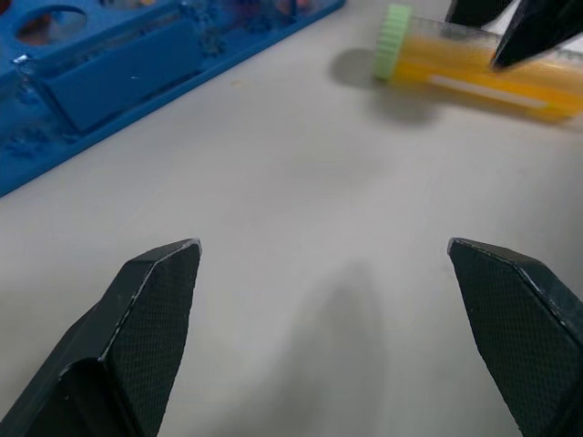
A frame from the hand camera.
depth reading for pixel column 339, row 135:
169 millimeters
depth of pixel column 37, row 177:
158 millimeters
camera range to pixel column 339, row 67:
197 millimeters
3D dist pixel column 245, row 28 to pixel column 339, row 135:
98 millimeters
